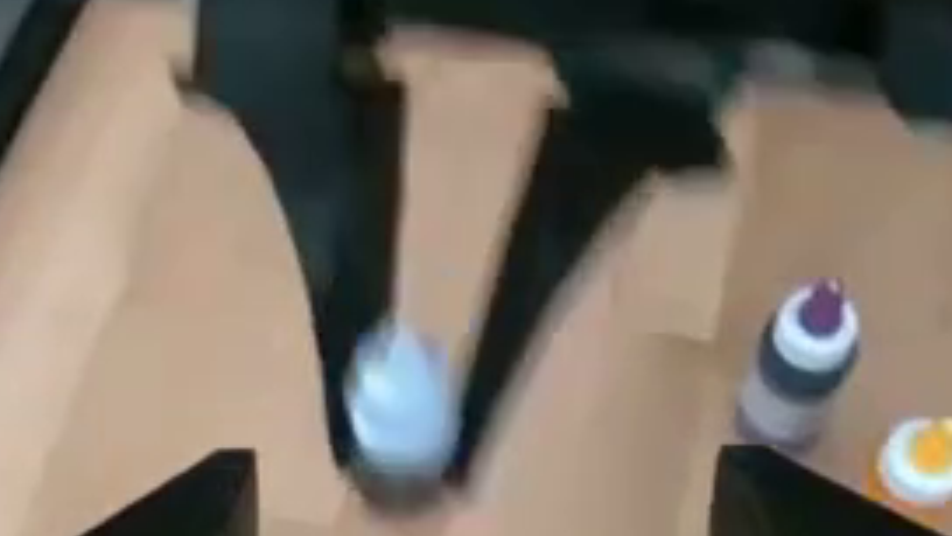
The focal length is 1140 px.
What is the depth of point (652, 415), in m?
0.49
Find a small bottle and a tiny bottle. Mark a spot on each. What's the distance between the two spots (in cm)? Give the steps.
Small bottle: pixel (810, 345), depth: about 39.9 cm
Tiny bottle: pixel (925, 464), depth: about 36.7 cm
Offset across the image: about 4.6 cm
Depth offset = 39.9 - 36.7 = 3.2 cm
Total distance = sqrt(offset across the image^2 + depth offset^2) = sqrt(4.6^2 + 3.2^2) = 5.6 cm
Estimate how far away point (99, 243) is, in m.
0.58
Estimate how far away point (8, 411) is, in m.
0.54
